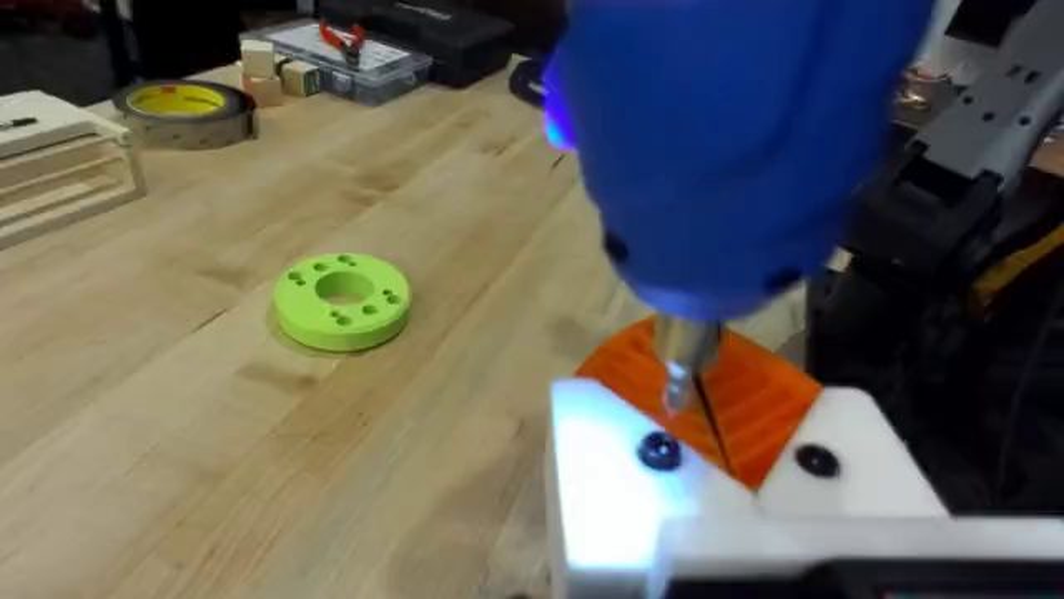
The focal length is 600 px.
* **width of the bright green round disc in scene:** 8 centimeters
